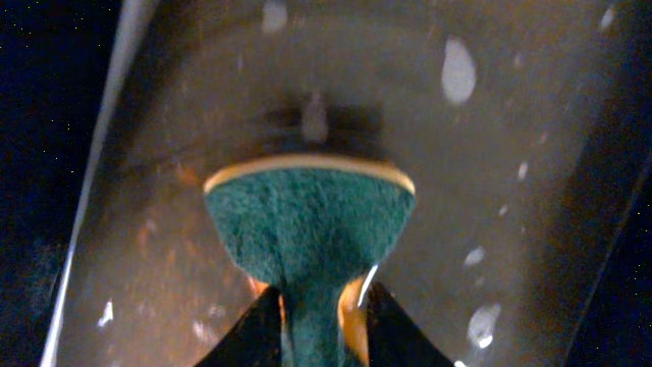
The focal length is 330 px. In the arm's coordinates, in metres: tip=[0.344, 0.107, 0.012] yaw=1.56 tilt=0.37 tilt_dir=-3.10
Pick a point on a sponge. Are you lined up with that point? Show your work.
Sponge: pixel (308, 218)
Spot straight below the gripper: (324, 301)
Offset right in the picture ≈ -0.004 m
Offset up in the picture ≈ 0.025 m
Picture right, in the arm's axes = (cos(yaw), sin(yaw)) = (cos(1.56), sin(1.56)) = (0.011, 1.000)
Picture up, in the arm's axes = (-sin(yaw), cos(yaw)) = (-1.000, 0.011)
Move = offset right × picture right + offset up × picture up = -0.004 × (0.011, 1.000) + 0.025 × (-1.000, 0.011) = (-0.025, -0.004) m
Target = tip + move = (0.344, 0.107) + (-0.025, -0.004) = (0.319, 0.103) m
Distance to move = √((-0.025)² + (-0.004)²) = 0.025 m
Lined up (within 0.02 m)? 0.025 ≥ 0.02, so no
